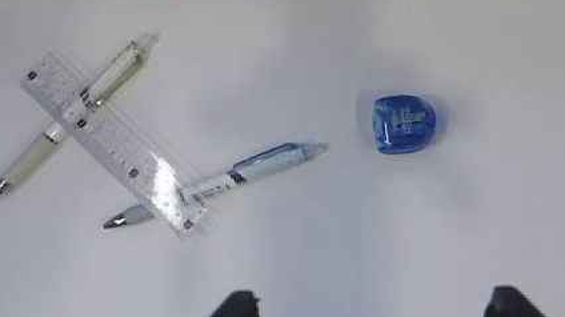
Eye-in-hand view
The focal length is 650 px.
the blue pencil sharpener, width My estimate is 0.039 m.
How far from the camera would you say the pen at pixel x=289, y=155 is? I'd estimate 0.425 m.
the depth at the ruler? 0.439 m.
